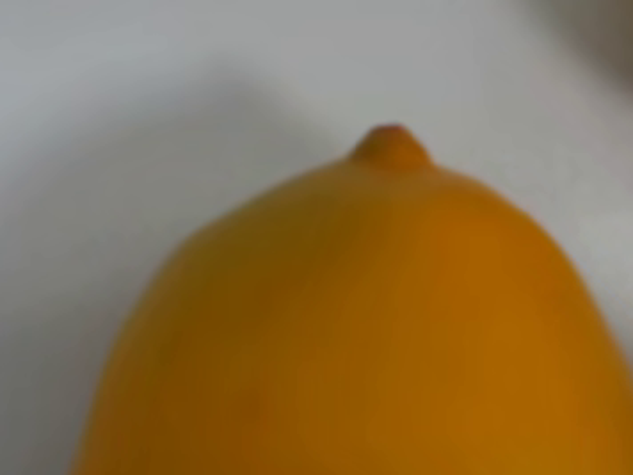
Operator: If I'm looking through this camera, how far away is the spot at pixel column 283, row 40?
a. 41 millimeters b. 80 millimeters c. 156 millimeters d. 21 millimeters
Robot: c
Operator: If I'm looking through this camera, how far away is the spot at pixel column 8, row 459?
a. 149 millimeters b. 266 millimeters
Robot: a
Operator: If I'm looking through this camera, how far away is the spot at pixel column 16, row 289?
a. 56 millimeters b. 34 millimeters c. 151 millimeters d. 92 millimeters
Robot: c
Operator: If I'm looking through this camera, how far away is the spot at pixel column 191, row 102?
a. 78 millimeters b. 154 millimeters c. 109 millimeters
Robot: b
